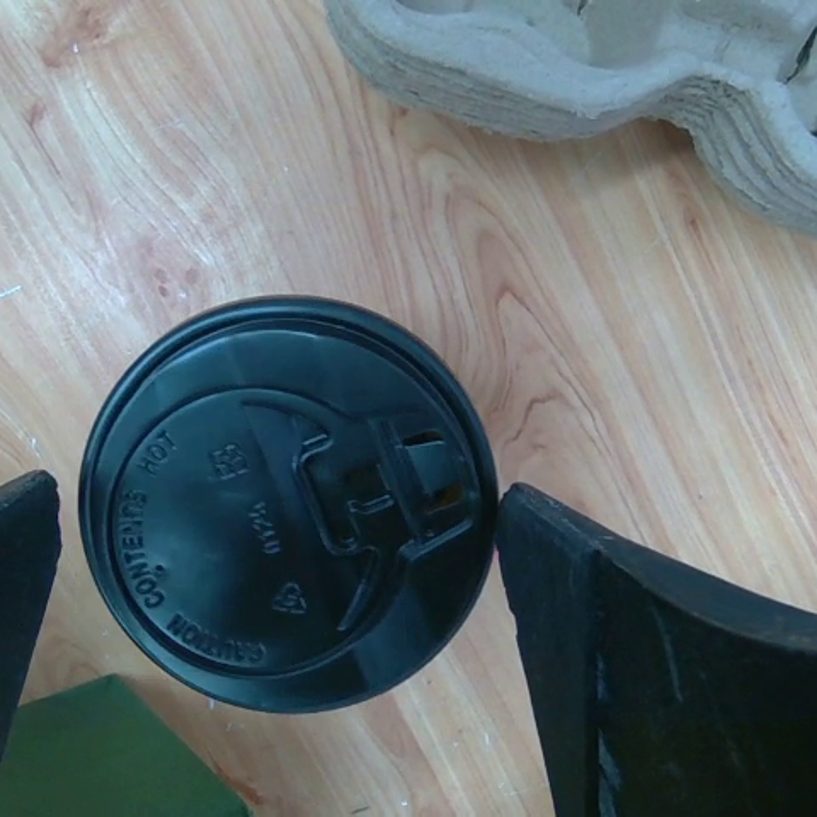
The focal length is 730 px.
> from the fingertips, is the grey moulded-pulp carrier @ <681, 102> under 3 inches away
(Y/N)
N
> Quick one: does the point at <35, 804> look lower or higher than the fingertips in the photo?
lower
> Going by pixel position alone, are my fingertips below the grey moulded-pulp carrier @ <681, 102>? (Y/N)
Y
